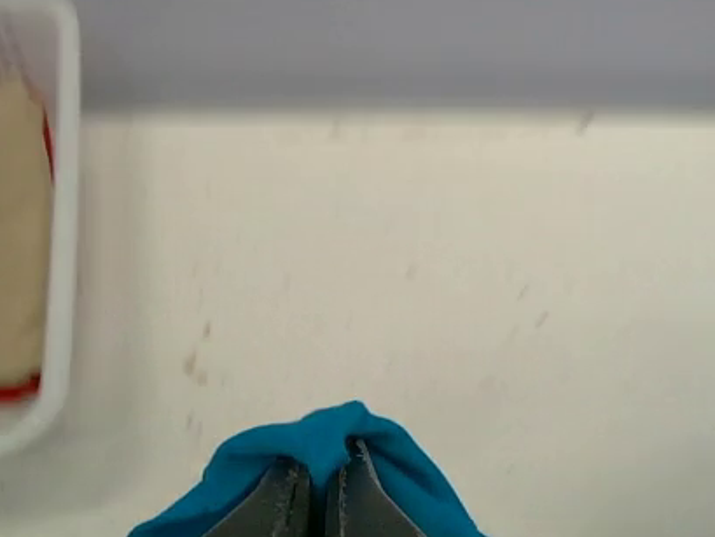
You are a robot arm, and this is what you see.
point [513, 273] distance from viewpoint (inches): 21.1
point [450, 401] observed depth (inches): 18.8
point [436, 373] depth estimate (inches): 19.2
point [184, 431] vs point [193, 226] closest: point [184, 431]
